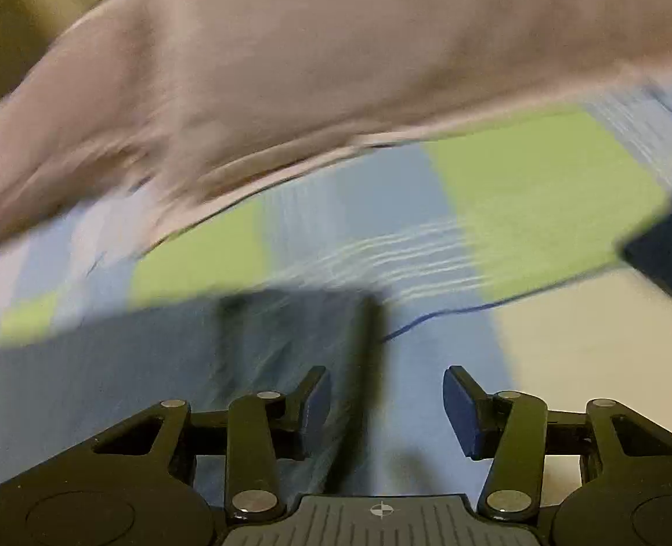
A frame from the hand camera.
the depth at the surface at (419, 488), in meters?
0.164
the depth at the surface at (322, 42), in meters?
0.334
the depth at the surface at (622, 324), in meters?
0.168
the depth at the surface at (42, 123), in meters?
0.482
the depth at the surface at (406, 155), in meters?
0.294
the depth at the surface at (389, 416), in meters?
0.189
